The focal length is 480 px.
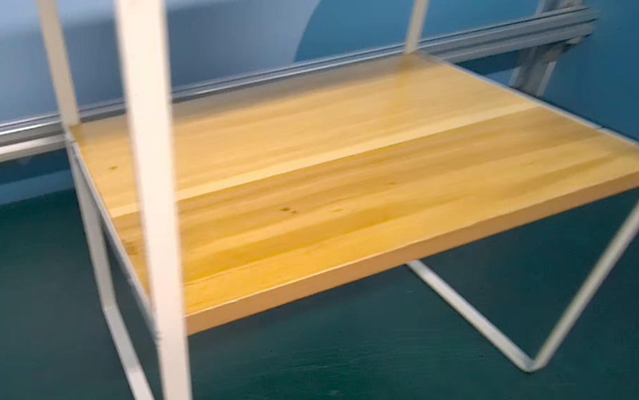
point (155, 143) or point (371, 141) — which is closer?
point (155, 143)

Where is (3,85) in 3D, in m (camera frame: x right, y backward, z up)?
(-0.338, -0.470, 0.121)

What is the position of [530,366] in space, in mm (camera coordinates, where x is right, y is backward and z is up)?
(145, -386, -115)

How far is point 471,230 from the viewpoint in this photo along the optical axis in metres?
0.245

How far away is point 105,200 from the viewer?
223 millimetres

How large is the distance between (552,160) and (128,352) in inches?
11.21

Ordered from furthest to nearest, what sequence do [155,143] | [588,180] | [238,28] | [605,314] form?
[238,28] > [605,314] > [588,180] > [155,143]

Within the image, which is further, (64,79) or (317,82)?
(317,82)

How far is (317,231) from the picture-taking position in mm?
225

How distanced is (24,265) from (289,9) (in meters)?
0.432

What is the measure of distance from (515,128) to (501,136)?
0.047 feet

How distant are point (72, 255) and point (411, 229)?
1.067ft

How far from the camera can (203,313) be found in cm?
17.7

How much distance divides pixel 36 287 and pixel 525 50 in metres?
0.752

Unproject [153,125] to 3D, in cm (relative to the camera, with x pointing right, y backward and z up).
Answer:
(-4.6, -13.1, 2.0)

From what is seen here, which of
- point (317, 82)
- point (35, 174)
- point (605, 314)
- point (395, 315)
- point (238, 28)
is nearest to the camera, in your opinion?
point (317, 82)

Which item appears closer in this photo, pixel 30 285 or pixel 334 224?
pixel 334 224

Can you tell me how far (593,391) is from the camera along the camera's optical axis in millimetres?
382

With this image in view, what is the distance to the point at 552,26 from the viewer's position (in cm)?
78.9

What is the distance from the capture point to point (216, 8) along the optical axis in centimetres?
58.4

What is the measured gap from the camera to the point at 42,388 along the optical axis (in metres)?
0.297

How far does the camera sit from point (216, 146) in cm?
28.1

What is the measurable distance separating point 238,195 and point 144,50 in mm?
125
